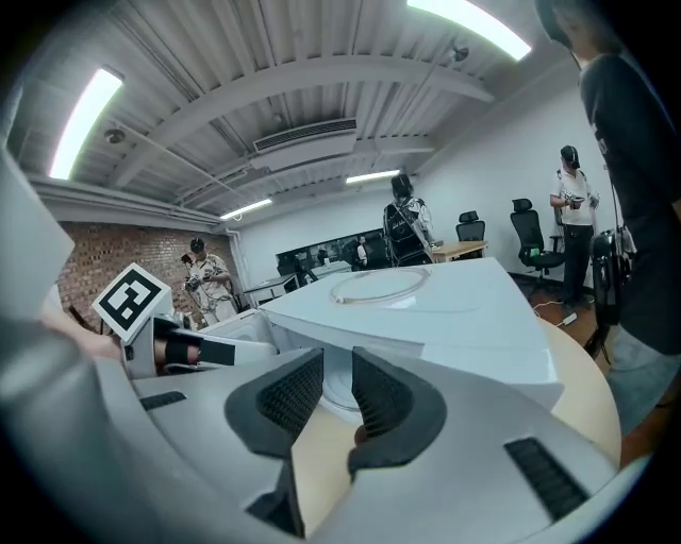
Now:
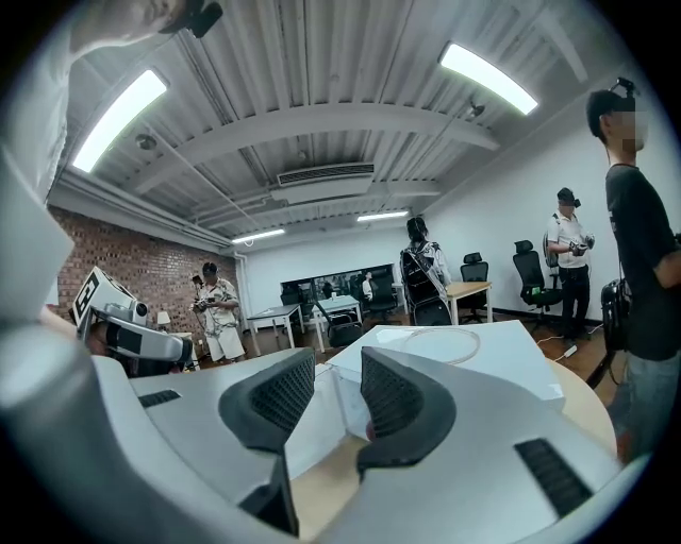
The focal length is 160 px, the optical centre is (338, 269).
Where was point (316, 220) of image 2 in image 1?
[305, 187]
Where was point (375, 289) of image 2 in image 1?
[369, 253]
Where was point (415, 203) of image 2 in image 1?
[408, 161]
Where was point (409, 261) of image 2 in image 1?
[392, 214]
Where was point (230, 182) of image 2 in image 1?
[208, 157]
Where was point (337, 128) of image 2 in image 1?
[311, 84]
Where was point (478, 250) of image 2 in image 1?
[474, 208]
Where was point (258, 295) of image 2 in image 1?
[255, 270]
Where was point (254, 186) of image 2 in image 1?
[233, 157]
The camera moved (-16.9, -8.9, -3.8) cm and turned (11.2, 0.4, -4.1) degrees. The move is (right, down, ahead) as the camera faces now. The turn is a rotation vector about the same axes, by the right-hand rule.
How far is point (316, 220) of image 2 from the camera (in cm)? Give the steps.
Match in image 1: (305, 187)
Lens distortion: small
Without the rotation = (305, 187) rotated by (-11.2, -0.4, 4.1) degrees = (311, 221)
Parallax in x = 311 - 316 = -5 px, too small to triangulate
Depth by eye ~ 427.6 cm
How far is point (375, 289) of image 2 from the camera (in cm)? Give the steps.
Match in image 1: (369, 253)
Lens distortion: small
Without the rotation = (369, 253) rotated by (-11.2, -0.4, 4.1) degrees = (368, 287)
Parallax in x = 368 - 375 = -7 px, too small to triangulate
Depth by eye ~ 348.5 cm
